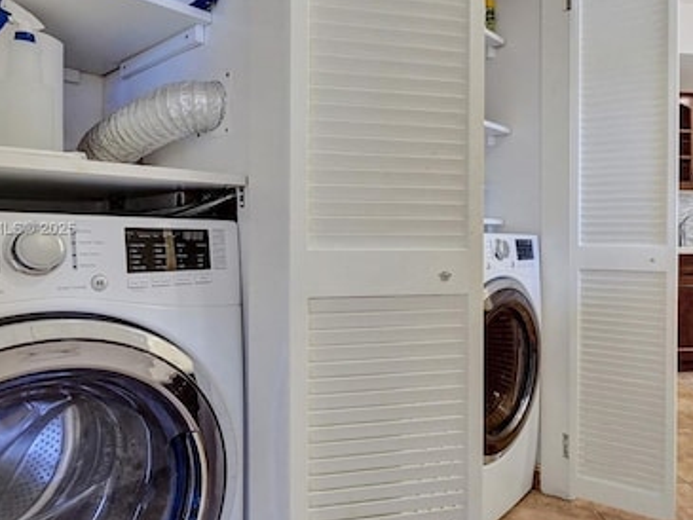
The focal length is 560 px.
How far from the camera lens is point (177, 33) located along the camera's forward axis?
50.3 inches

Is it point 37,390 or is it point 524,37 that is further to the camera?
point 524,37

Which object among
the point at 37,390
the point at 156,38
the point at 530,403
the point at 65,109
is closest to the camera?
the point at 37,390

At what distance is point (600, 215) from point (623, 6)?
731 mm

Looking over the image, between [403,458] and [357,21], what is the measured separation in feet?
2.56

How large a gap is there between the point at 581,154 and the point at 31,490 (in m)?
1.76

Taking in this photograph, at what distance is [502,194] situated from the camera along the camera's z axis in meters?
2.15

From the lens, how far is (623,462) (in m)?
1.83

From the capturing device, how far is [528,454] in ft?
6.50

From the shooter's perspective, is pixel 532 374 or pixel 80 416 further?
pixel 532 374

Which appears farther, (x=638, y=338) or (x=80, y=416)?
(x=638, y=338)

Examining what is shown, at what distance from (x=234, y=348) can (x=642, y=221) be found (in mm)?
1417

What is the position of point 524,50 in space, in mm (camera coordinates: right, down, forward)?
(694, -814, 2046)

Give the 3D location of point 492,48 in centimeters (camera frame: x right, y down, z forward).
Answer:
(59, -85, 214)

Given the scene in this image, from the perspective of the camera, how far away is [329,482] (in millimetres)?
996

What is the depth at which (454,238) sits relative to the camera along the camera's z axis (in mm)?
1019

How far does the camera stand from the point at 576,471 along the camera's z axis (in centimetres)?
193

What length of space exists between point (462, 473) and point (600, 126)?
1.37 metres

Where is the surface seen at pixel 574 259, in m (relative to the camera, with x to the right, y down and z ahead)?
(0.83, 0.00, 1.91)

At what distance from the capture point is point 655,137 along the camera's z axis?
1.73 meters

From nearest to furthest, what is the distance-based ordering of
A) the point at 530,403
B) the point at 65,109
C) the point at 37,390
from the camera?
the point at 37,390 < the point at 65,109 < the point at 530,403

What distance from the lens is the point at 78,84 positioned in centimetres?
160

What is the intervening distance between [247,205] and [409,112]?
35 centimetres
